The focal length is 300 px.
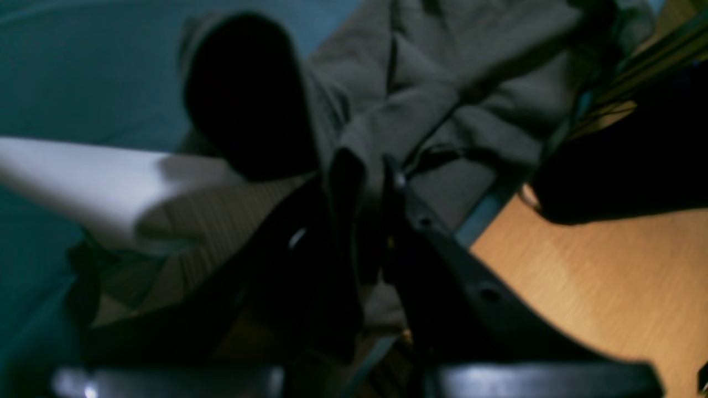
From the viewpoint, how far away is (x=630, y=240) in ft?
3.518

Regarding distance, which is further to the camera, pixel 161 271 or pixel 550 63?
pixel 550 63

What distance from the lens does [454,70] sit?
0.207 m

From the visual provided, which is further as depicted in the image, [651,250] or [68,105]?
[651,250]

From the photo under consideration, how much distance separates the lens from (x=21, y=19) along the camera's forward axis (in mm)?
204

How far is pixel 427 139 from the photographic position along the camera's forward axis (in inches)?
7.73

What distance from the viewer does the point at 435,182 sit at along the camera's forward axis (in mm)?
193

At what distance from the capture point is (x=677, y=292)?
1.072 meters

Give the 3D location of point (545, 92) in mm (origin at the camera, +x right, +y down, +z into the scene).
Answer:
(132, -78, 212)

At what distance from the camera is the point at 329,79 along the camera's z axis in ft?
0.635

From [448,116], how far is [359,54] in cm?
7.4

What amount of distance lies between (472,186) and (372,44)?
118 mm

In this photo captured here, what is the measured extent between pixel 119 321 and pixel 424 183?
0.196 m

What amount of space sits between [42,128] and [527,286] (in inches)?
45.39

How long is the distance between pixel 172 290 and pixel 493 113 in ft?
0.763

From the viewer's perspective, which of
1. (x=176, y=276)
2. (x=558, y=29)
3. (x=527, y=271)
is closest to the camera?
(x=176, y=276)

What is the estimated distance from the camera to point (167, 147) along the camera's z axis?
205mm

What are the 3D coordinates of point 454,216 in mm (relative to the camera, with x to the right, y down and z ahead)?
(60, 9, 191)

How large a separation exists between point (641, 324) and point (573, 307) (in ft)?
0.902

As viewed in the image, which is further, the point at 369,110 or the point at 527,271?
the point at 527,271

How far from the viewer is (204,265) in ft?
0.569

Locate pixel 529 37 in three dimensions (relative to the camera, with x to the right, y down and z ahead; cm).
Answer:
(12.2, -11.9, 21.5)

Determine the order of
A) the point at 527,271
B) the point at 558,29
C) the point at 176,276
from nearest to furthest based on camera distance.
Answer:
the point at 176,276
the point at 558,29
the point at 527,271
